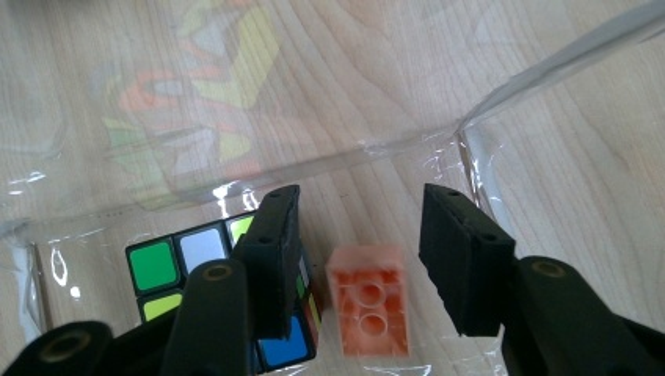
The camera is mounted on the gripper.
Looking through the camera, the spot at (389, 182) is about 176 mm away.
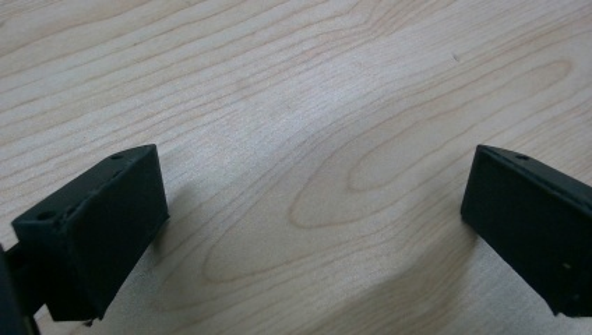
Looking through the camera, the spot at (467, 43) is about 120 mm away.
